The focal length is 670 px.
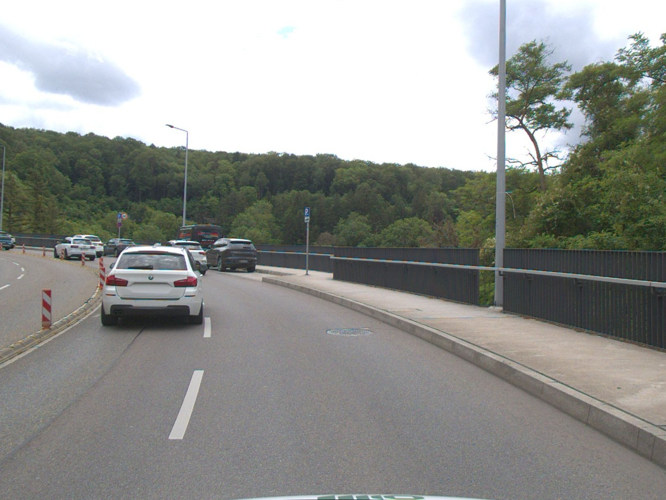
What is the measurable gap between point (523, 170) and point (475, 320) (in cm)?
1565

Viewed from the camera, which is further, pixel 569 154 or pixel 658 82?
pixel 569 154

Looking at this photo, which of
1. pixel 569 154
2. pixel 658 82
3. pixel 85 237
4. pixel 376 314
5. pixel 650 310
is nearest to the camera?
pixel 650 310

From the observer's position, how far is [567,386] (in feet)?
22.0

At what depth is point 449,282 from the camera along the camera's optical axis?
17.5m

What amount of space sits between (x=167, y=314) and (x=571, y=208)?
47.2 ft

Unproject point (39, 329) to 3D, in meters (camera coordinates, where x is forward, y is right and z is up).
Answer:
(12.14, -5.29, -1.37)

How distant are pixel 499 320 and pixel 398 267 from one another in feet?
30.4

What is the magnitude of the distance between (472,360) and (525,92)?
59.8 feet

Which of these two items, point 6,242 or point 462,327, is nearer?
point 462,327

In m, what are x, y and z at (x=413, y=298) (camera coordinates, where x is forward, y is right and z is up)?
(17.55, 2.12, -1.21)

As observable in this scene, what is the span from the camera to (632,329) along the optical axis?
10043 mm

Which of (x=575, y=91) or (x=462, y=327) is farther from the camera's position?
(x=575, y=91)

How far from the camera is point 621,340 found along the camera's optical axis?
992cm

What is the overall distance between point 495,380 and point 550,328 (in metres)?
3.94

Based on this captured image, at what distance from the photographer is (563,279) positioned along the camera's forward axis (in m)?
12.1

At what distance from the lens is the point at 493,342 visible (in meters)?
9.69

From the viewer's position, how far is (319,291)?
20.5m

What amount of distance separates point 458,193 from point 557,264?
12817 millimetres

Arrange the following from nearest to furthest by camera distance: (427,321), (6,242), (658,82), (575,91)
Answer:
(427,321) < (658,82) < (575,91) < (6,242)

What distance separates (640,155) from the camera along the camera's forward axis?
56.9 ft

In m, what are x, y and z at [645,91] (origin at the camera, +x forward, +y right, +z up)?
(22.07, 10.30, 4.97)

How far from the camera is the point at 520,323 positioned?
12026 millimetres
